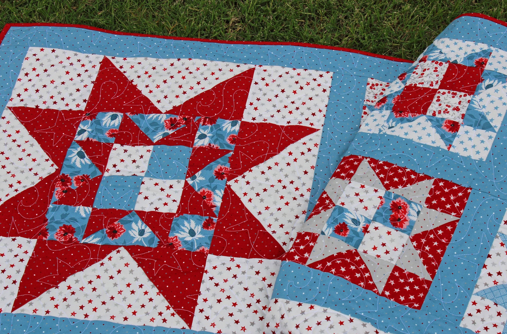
Work out how far the square patch located at [383, 242] is from the triangle patch located at [101, 293].
A) 135 centimetres
B) 81 centimetres
C) 49 centimetres

C) 49 centimetres

Width across the square patch located at [383, 242], please.
A) 4 centimetres
B) 2 centimetres
C) 7 centimetres
D) 14 centimetres

C) 7 centimetres

Let me know the depth of the square patch located at [383, 242].
A) 176 centimetres
B) 94 centimetres
C) 51 centimetres
D) 27 centimetres

B) 94 centimetres

